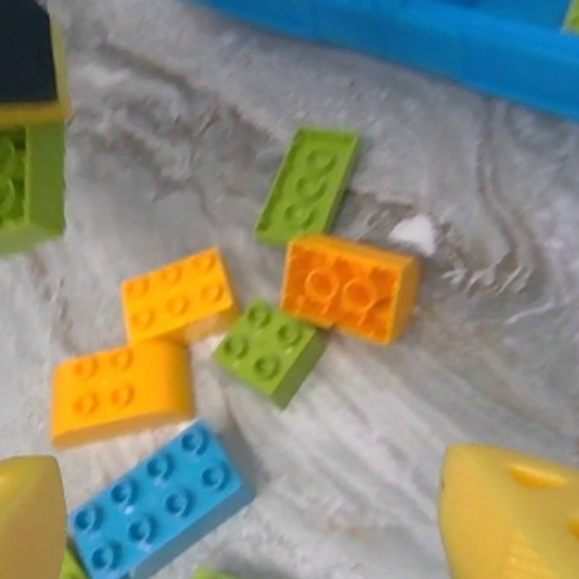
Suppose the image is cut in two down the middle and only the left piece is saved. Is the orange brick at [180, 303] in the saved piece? Yes.
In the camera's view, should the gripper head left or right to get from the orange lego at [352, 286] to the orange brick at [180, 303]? Left.
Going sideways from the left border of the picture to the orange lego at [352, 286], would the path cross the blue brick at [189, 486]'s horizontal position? Yes.
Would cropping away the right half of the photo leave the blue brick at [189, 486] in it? Yes.
